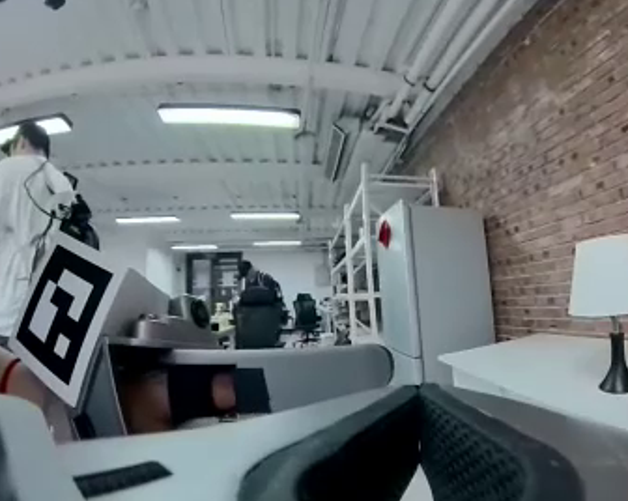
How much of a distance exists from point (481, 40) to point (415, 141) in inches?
57.14

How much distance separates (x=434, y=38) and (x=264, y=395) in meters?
1.929

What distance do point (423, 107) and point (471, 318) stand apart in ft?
5.531

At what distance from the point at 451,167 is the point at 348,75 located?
45.48 inches

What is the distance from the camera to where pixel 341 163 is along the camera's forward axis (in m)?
3.411

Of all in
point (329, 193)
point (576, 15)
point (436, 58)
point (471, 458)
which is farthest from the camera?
point (329, 193)

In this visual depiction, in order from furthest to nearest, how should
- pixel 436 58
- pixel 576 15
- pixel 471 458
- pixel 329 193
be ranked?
pixel 329 193
pixel 436 58
pixel 576 15
pixel 471 458

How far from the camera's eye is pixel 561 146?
2.946 ft

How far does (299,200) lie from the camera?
5.307m

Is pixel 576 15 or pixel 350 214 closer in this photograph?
pixel 576 15

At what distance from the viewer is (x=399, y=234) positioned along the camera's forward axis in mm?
1490

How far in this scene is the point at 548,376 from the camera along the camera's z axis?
55.9 cm

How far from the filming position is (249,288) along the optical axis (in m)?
3.041

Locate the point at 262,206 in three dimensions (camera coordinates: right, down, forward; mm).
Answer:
(-973, -810, 5491)

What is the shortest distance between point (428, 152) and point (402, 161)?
0.709 meters

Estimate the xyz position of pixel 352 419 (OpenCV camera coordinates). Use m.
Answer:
(0.009, 0.053, 0.082)

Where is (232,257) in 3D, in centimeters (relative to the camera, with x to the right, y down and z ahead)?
(-153.9, 12.4, 559.5)

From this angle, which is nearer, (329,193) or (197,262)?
(329,193)

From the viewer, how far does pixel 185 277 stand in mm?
5610

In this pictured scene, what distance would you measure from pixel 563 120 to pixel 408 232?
38.26 inches

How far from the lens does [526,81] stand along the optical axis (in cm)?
107.8

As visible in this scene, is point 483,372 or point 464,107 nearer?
point 483,372

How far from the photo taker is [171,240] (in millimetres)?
5544
